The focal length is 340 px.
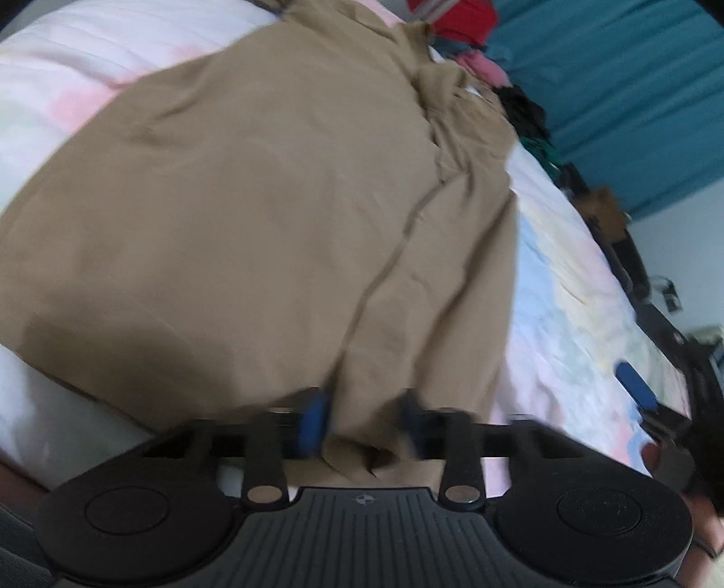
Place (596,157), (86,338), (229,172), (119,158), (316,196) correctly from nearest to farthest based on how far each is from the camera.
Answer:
(86,338) < (119,158) < (229,172) < (316,196) < (596,157)

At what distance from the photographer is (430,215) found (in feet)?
0.82

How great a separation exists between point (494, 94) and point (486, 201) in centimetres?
119.8

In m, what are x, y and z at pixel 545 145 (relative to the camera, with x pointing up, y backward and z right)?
(0.712, -1.152, 0.771)

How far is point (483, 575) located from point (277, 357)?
12.5 centimetres

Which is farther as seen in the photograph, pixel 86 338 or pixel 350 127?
pixel 350 127

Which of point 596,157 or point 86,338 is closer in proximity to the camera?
point 86,338

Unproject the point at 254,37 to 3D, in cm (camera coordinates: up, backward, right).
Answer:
(23.1, -20.0, -9.1)

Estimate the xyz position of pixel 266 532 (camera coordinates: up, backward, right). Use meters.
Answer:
(-0.039, -0.049, -0.017)

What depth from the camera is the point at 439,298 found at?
0.23 metres

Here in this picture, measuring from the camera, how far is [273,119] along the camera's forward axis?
7.55 inches

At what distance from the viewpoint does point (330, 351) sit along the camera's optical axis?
0.17 metres

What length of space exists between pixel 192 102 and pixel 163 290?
0.12m

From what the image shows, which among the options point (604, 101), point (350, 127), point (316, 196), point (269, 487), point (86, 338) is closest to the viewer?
point (269, 487)

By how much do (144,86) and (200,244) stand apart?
0.13 metres

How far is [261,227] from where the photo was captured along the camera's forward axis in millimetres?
165

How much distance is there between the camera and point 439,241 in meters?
0.25

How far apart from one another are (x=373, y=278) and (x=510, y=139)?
39.9 centimetres

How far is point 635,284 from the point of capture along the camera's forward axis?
134.4cm

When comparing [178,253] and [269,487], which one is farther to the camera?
[178,253]

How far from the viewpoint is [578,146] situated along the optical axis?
1.38 metres

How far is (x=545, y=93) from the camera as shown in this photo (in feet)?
4.07

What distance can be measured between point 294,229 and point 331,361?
0.243 ft
